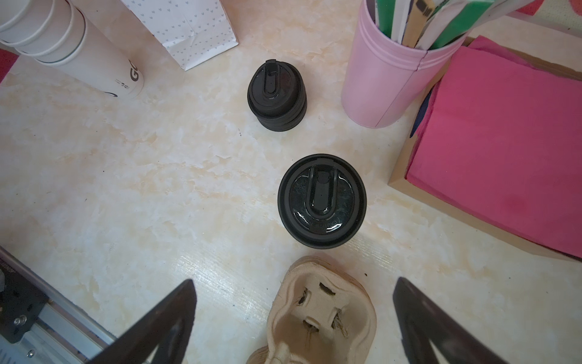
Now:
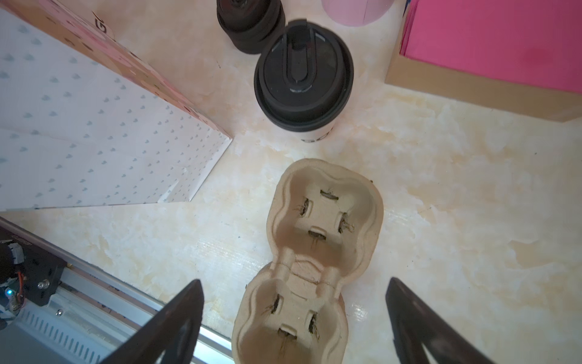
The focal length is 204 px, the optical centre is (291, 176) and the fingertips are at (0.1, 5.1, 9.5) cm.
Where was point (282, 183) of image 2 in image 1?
[288, 282]
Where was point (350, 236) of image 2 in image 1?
[343, 341]
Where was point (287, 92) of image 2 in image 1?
[307, 217]
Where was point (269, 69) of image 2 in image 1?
[294, 191]
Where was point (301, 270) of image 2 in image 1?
out of view
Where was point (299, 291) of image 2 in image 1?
out of view
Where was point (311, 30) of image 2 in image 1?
[335, 171]
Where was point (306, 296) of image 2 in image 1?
out of view
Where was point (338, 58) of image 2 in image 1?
[355, 198]
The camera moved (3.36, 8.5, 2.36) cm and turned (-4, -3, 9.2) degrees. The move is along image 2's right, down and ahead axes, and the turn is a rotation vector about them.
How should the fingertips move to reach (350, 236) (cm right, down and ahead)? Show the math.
Match in image 1: (343, 341)
Lens distortion: small, but non-square pixels can throw off triangulation
Depth by eye ≈ 21.4 cm
Right of the camera ≈ 6.2 cm
Down from the camera ≈ 5.9 cm
Offset = (right, down, depth) - fingertips = (6.2, 5.9, 21.4) - (0.1, 5.1, 9.5) = (6.1, 0.8, 11.9) cm
If I closed now, would that point be between the fingertips? no
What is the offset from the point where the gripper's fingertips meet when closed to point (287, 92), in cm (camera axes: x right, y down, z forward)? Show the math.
Match in image 1: (307, 217)
Lens distortion: small, but non-square pixels can throw off triangulation
Depth by eye ≈ 17.1 cm
Right of the camera ≈ -0.4 cm
Down from the camera ≈ -6.5 cm
Offset = (right, down, depth) - fingertips = (-0.4, -6.5, 17.1) - (0.1, 5.1, 9.5) = (-0.5, -11.6, 7.6) cm
If I closed now, would that point be between the fingertips? no
